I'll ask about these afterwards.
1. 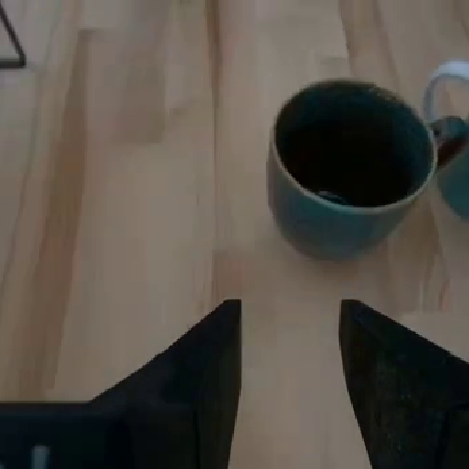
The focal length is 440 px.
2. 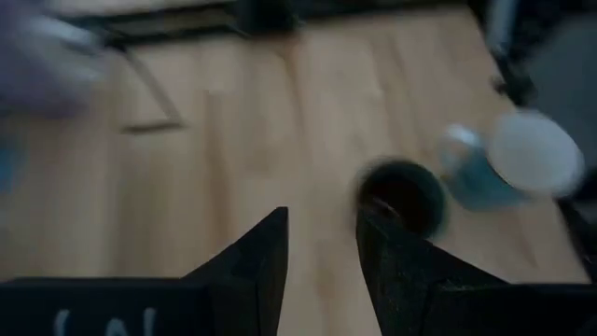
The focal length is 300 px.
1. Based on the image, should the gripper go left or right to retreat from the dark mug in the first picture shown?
left
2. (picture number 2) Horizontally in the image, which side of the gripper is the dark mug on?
right
